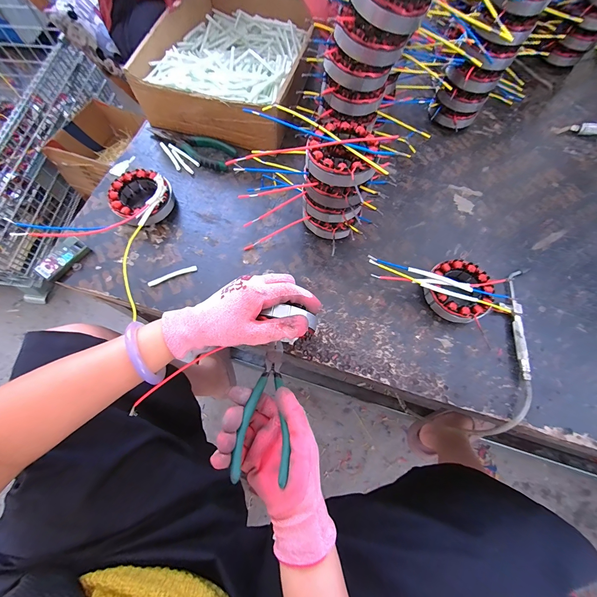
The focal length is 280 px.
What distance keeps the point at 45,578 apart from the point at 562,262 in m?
0.776

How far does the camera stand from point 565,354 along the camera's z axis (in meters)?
0.383

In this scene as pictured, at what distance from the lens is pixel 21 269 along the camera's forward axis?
2.693 ft

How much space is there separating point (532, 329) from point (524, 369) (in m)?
0.069

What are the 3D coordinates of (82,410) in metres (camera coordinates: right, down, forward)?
(-0.205, 0.106, 0.267)

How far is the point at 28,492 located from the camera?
309mm

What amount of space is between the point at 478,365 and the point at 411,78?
1.583ft

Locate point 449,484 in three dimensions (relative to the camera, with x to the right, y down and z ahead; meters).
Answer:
(0.250, 0.307, 0.465)

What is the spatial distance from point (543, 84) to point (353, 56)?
541 millimetres

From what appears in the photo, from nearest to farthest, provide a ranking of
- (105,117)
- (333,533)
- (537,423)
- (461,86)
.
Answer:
(333,533)
(537,423)
(461,86)
(105,117)

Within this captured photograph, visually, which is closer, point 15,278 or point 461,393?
point 461,393

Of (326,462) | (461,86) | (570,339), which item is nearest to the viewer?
(570,339)

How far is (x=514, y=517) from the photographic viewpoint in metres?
0.353

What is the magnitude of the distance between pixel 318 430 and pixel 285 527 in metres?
0.589

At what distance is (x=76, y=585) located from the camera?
299 millimetres

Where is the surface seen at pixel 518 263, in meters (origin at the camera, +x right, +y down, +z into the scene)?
(0.337, -0.054, 0.432)

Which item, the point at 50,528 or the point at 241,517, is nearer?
the point at 50,528

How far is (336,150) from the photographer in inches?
14.59

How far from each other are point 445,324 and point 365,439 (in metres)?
0.577

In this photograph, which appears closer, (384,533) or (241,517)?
(384,533)

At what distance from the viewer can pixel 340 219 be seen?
385 mm

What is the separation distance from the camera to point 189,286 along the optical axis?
1.287 feet

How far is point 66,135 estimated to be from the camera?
86.6cm
